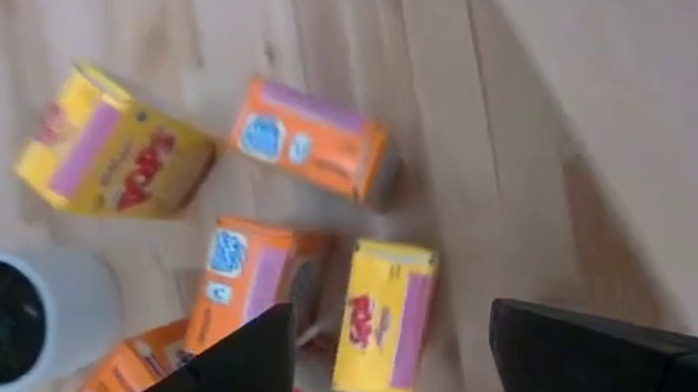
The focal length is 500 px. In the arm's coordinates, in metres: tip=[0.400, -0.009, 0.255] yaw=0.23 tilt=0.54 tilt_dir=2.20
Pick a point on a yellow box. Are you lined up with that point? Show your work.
Yellow box: pixel (385, 322)
Spot straight below the gripper: (430, 317)
Gap right in the image ≈ -0.020 m
Gap up in the image ≈ -0.002 m
Image right, in the arm's axes = (cos(yaw), sin(yaw)) = (cos(0.23), sin(0.23)) = (0.974, 0.228)
Image up, in the arm's axes = (-sin(yaw), cos(yaw)) = (-0.228, 0.974)
Move = gap right * image right + gap up * image up = -0.020 * (0.974, 0.228) + (-0.002) * (-0.228, 0.974) = (-0.019, -0.007) m
Goal = tip + move = (0.400, -0.009) + (-0.019, -0.007) = (0.381, -0.016) m
Distance to move = sqrt((-0.019)^2 + (-0.007)^2) = 0.02025 m
Lined up (within 0.02 m)? 0.02025 >= 0.02, so no
